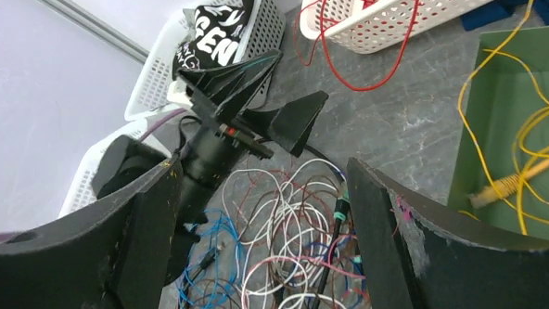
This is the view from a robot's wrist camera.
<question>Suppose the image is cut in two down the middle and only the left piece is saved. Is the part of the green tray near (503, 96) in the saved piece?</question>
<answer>no</answer>
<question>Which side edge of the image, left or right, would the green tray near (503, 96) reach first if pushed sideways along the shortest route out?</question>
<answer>right</answer>
